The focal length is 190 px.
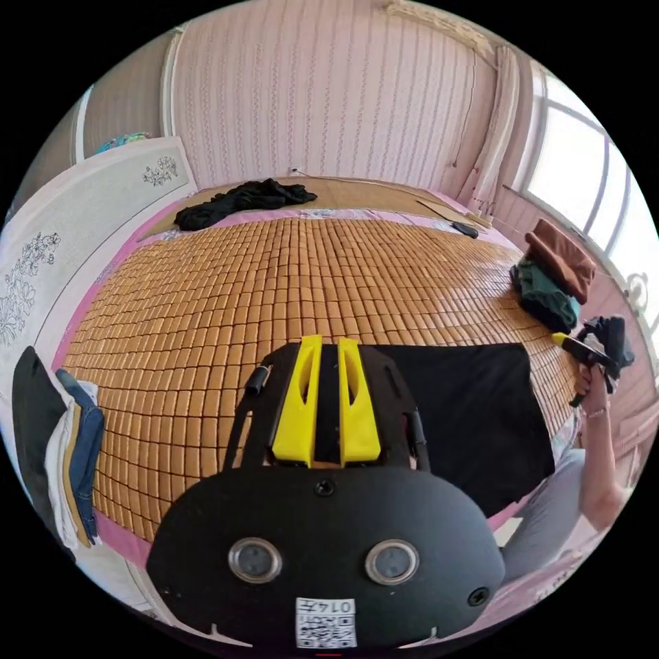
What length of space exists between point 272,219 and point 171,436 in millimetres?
770

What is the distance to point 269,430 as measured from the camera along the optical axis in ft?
0.22

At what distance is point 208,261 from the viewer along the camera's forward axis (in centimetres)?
47.5

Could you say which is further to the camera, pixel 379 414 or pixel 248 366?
pixel 248 366

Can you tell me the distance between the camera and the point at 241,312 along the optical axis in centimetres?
36.0

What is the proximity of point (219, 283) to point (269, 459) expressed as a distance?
46.7 centimetres

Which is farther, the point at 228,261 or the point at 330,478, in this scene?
the point at 228,261

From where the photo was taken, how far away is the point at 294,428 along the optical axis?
6.8 centimetres

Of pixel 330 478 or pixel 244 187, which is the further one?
pixel 244 187

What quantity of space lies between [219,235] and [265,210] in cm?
26.9

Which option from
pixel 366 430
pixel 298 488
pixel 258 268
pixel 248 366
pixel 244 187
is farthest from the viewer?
pixel 244 187

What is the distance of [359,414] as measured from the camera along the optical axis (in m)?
0.07

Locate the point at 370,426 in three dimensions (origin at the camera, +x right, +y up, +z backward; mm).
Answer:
(15, -35, -70)

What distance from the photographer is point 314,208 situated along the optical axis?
76.6cm

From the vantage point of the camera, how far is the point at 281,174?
53.48 inches

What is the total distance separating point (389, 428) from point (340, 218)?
2.683ft

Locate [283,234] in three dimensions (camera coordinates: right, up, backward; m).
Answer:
(-0.160, 0.333, -0.574)

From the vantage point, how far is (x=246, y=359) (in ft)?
0.98

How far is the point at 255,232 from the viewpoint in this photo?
0.59 m

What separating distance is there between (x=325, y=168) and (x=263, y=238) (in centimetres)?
143.1

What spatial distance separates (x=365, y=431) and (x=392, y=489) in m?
0.03

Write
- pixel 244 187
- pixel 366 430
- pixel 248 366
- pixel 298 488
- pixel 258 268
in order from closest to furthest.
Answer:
pixel 298 488
pixel 366 430
pixel 248 366
pixel 258 268
pixel 244 187

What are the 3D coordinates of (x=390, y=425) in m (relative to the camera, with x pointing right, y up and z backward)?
(0.023, -0.035, -0.069)
